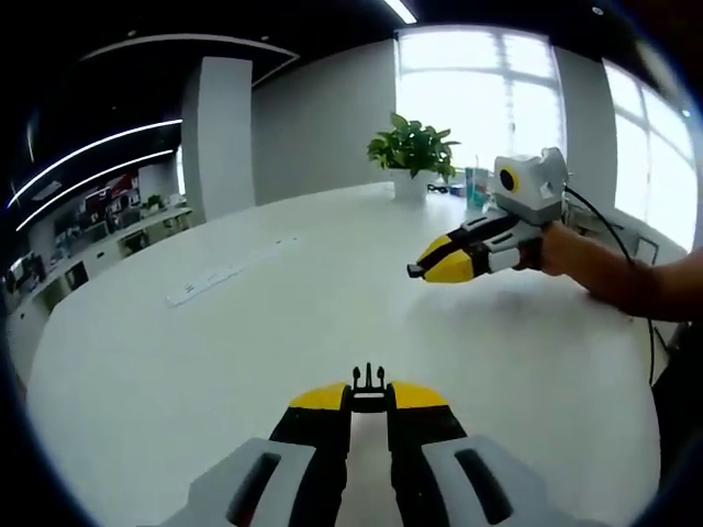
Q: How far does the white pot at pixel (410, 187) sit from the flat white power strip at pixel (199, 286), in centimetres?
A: 78.0 centimetres.
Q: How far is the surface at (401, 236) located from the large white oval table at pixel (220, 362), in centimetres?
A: 37.6 centimetres.
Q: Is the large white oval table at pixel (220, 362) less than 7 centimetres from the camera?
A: No.
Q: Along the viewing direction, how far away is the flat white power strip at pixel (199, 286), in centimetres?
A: 28.6 centimetres.
